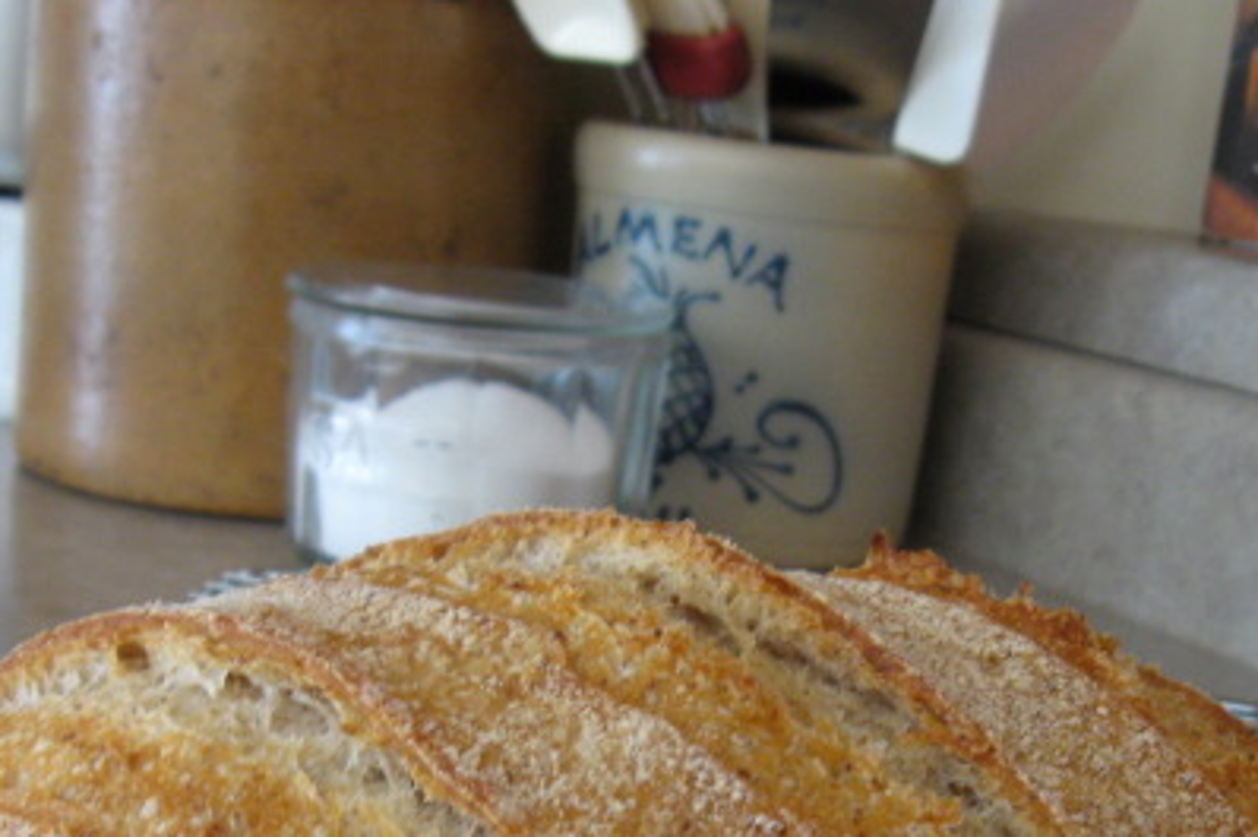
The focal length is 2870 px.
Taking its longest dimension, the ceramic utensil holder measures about 13.5 cm.
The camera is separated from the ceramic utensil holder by 87.6 cm.
